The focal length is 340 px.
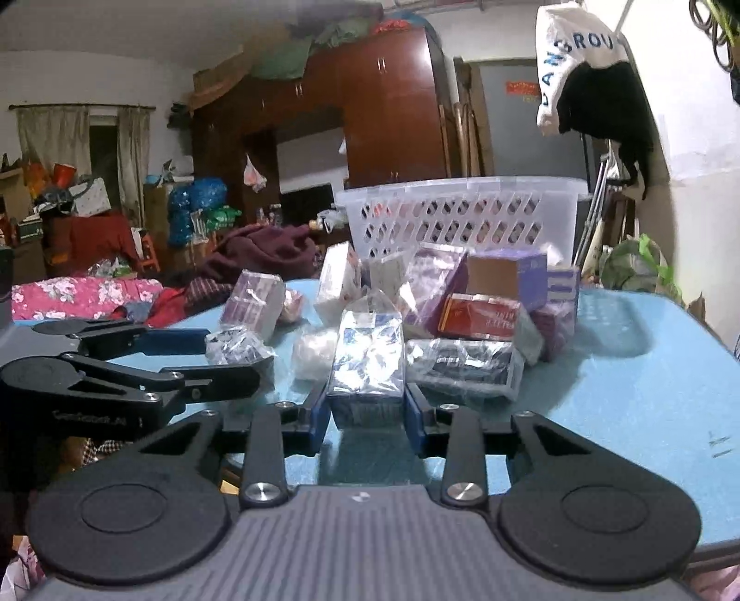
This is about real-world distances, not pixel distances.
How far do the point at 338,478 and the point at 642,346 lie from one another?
0.250 metres

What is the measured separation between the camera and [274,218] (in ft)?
10.652

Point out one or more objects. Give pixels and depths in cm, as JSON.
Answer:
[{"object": "blue bench", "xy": [648, 393], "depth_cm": 15.6}, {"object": "plastic-wrapped blue-and-white box", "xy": [367, 364], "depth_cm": 13.2}, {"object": "purple carton", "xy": [506, 277], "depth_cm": 20.0}, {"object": "red box", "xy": [481, 317], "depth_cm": 18.6}, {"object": "dark wrapped box", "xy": [462, 367], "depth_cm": 16.7}]

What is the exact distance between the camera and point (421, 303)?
22.0cm

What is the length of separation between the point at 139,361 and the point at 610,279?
3.453ft

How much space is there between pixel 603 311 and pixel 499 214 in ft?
0.503

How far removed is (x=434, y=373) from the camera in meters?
0.174

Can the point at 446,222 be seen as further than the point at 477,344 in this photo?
Yes

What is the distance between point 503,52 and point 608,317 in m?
3.070

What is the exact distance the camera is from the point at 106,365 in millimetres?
127

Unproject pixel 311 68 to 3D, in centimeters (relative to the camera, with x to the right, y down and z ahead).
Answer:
(-47.8, -208.0, 242.1)

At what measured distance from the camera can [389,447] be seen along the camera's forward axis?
159 mm

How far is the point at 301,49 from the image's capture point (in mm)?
2379

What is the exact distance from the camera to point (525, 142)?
2.241m

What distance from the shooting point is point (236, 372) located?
0.551 ft

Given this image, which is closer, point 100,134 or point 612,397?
point 612,397

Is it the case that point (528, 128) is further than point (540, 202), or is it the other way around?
point (528, 128)

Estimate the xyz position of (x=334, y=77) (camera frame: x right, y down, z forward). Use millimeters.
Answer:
(-270, -1909, 2375)
